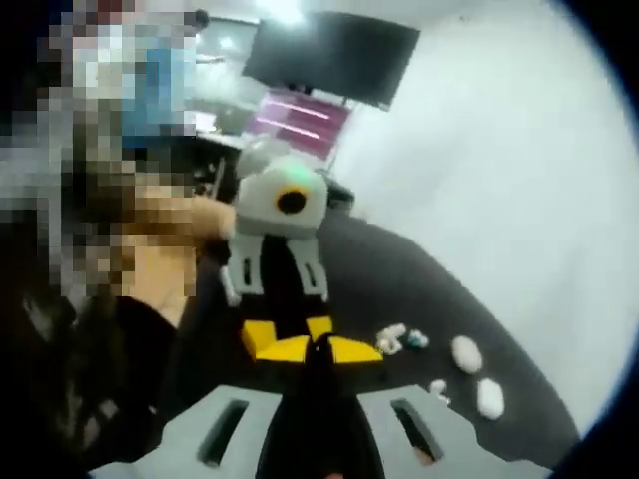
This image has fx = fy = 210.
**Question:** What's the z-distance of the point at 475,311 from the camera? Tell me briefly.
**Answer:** Close to 40.0 cm.

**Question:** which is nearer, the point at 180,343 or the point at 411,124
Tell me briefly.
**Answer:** Going with the point at 180,343.

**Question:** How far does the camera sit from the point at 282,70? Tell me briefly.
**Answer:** Somewhere near 60.6 cm.

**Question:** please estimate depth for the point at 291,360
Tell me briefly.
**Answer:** Around 8.0 cm.

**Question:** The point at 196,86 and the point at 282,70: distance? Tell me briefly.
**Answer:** Roughly 204.0 cm in a straight line.

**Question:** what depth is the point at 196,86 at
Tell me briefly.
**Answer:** 166.3 cm or so.

